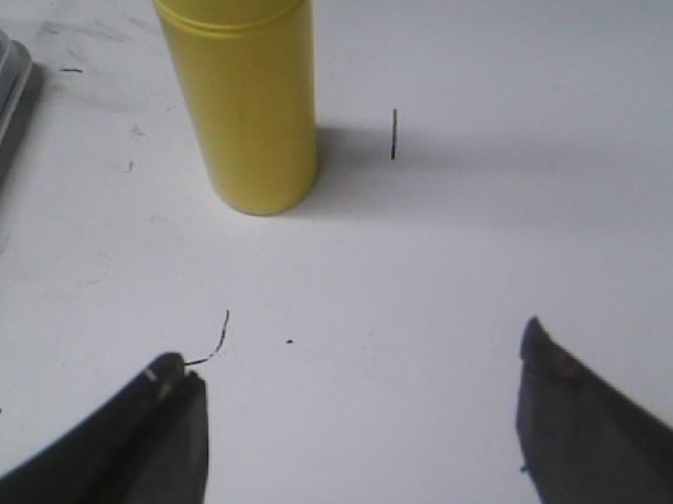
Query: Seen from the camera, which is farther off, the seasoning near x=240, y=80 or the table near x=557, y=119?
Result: The table.
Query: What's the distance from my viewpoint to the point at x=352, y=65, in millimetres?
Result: 410 millimetres.
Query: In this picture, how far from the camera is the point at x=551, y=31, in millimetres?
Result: 424 millimetres.
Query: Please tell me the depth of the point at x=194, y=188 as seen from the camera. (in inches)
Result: 14.5 inches.
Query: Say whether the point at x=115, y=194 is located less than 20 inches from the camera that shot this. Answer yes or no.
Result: Yes.
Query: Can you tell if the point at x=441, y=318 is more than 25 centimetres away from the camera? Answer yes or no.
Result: Yes.
